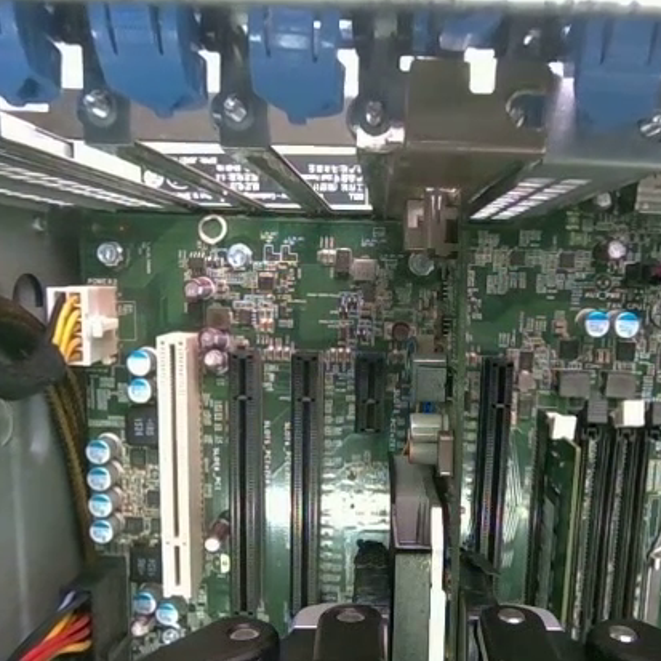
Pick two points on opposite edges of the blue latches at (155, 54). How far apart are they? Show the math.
Physical size ≈ 1.2 cm
Edges: (101, 64), (197, 47)
Size in pixels = √((197 - 101)² + (64 - 47)²) = 97 px
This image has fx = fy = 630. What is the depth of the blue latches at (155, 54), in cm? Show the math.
Depth = focal length · physical size / size in pixels = 630 · 1.2 / 97 = 7.8 cm
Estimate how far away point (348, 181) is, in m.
0.138
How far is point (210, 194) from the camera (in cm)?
16.3
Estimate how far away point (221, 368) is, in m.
0.202
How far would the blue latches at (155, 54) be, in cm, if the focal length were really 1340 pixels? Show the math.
Depth = focal length · physical size / size in pixels = 1340 · 1.2 / 97 = 16.6 cm
